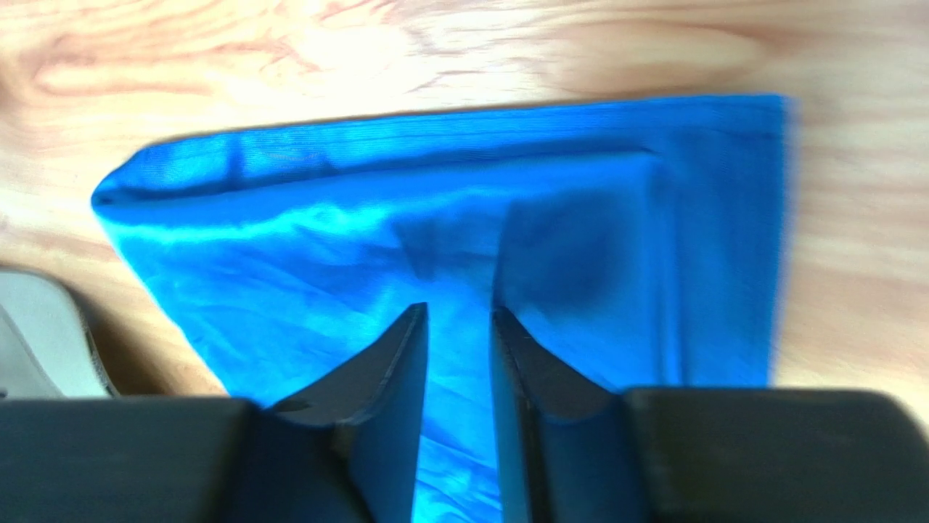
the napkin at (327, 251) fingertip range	5.3 cm
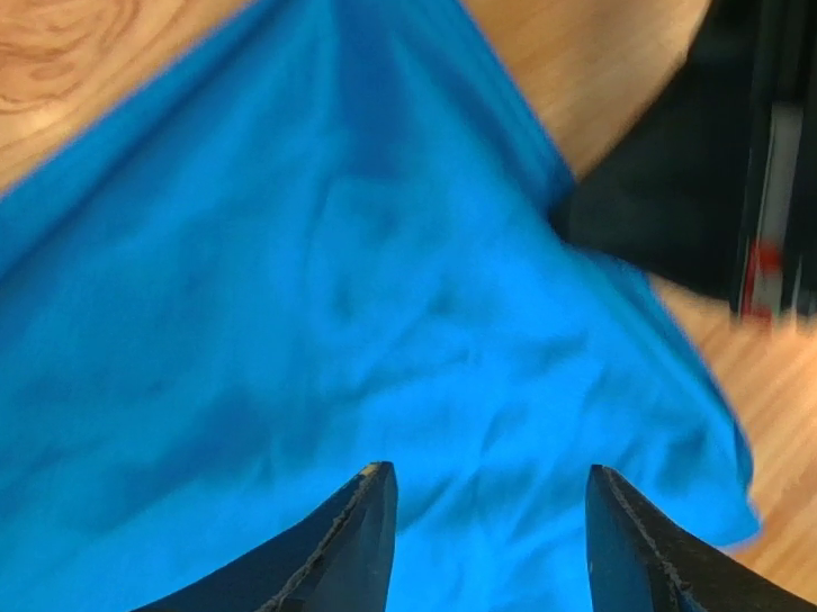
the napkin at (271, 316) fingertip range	10.1 cm
